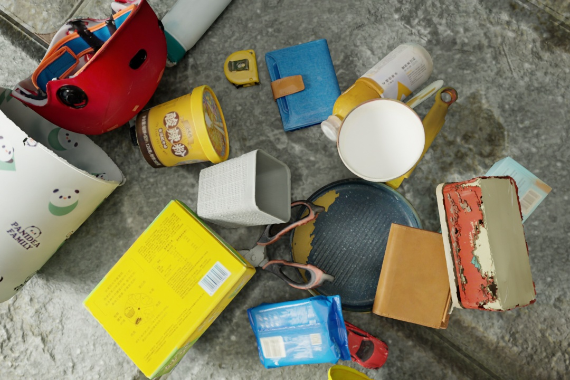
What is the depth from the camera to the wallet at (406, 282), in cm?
67.5
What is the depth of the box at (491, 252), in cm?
62.3
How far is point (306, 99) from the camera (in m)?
0.748
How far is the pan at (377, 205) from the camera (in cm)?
71.4
